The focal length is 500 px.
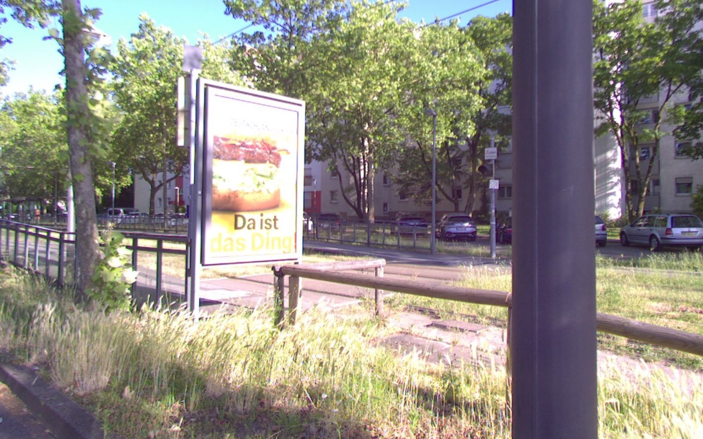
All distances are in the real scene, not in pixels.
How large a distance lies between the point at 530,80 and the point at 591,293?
22.2ft

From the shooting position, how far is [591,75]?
73.1 inches

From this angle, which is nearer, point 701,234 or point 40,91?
point 701,234

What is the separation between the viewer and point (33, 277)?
9321mm

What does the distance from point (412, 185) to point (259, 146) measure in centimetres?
4007

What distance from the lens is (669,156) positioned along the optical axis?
3746 cm

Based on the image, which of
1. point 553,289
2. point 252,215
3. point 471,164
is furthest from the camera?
point 471,164

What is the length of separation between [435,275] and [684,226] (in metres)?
12.8

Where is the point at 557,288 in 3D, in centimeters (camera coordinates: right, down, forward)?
(350, 113, 851)

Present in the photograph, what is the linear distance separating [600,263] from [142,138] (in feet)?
112

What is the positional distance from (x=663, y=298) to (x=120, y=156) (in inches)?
1856

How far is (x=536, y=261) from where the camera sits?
1382 centimetres

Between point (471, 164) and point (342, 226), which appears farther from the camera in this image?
point (471, 164)

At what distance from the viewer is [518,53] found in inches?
79.9

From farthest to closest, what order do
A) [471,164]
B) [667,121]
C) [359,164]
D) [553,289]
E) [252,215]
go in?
1. [359,164]
2. [471,164]
3. [667,121]
4. [553,289]
5. [252,215]

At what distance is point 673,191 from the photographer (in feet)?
122

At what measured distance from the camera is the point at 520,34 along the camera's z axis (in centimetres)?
205

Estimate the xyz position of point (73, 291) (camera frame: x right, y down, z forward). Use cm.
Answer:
(-440, 111, 819)

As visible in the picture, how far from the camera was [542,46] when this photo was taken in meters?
1.93

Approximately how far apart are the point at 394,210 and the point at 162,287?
44.7 m

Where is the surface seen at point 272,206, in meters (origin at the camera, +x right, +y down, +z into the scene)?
(-0.93, -0.16, 6.03)

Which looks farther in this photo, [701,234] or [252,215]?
[701,234]

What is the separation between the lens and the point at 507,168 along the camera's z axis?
149 ft
